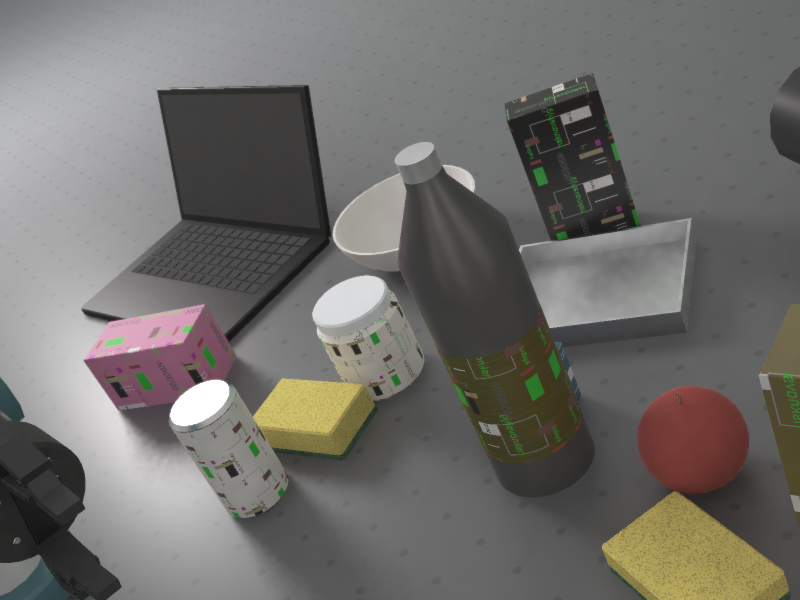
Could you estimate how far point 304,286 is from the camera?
1333 millimetres

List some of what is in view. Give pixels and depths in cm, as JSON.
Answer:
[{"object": "laptop", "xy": [230, 206], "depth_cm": 150.5}, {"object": "sponge", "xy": [315, 417], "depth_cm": 105.3}]

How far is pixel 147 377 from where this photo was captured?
4.002ft

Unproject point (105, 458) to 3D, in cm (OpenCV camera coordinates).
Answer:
(-32.0, 17.2, 120.0)

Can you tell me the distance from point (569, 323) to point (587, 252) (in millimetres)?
113

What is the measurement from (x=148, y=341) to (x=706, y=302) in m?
0.588

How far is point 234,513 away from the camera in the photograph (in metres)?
1.026

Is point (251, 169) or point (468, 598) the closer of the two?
point (468, 598)

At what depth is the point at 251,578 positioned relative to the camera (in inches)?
37.96

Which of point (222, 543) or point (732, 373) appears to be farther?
point (222, 543)

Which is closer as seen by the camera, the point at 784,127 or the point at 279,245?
the point at 784,127

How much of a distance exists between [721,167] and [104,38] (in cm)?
183.7

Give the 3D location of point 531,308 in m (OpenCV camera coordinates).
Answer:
(0.099, 0.006, 0.833)

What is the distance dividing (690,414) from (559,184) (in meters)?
0.376

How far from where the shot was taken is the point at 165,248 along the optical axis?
1538 mm

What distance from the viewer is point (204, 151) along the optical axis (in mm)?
1507

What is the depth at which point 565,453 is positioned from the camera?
2.927 ft

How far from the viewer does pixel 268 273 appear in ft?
4.484
